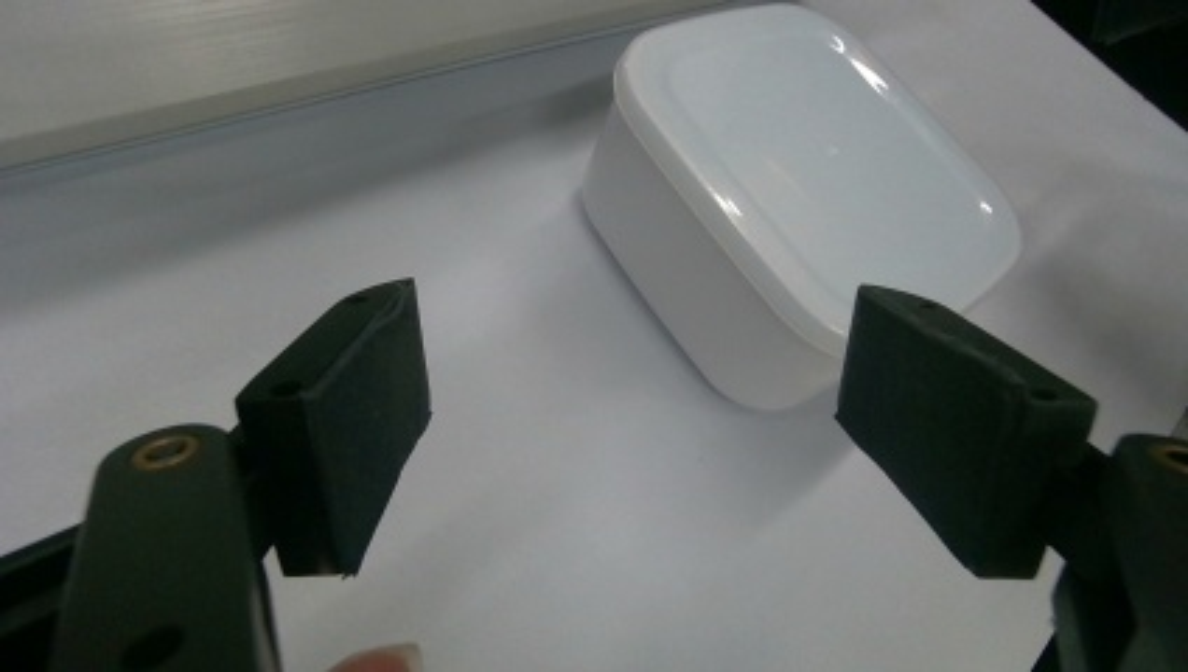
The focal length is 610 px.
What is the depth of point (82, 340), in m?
0.160
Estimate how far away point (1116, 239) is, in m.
0.342
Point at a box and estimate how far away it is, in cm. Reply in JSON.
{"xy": [783, 180], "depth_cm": 17.8}
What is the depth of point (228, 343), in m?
0.171
